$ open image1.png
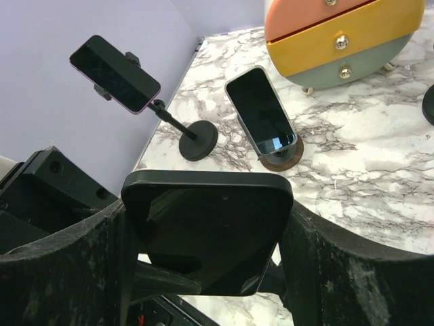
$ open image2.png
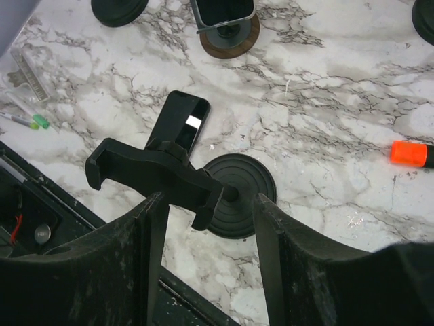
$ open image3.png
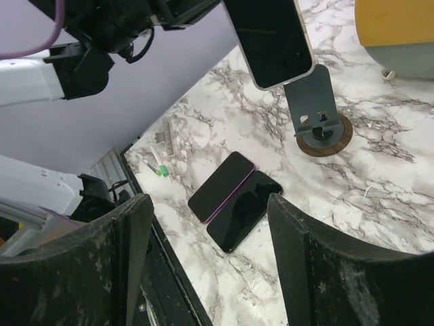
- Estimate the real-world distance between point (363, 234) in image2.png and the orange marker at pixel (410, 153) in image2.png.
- My estimate is 108 mm.
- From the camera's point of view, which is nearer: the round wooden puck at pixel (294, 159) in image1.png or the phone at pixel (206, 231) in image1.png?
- The closer one is the phone.
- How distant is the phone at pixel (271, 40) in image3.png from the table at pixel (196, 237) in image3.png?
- Close to 348 mm.
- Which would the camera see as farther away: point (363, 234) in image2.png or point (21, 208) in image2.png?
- Point (21, 208) in image2.png sits farther back.
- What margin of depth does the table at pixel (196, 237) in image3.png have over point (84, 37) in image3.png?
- Looks like 146 mm.
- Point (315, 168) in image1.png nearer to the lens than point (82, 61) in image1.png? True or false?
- False
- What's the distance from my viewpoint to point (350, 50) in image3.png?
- It's about 537 mm away.
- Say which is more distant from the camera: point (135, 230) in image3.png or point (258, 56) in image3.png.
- Point (258, 56) in image3.png is further away.
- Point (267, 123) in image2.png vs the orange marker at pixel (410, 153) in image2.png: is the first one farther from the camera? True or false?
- True
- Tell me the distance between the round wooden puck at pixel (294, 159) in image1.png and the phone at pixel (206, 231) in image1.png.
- They're about 426 mm apart.
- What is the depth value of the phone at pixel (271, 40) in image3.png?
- It's 308 mm away.
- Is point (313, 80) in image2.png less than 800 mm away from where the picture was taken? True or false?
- True
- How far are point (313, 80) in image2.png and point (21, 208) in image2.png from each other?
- I get 494 mm.
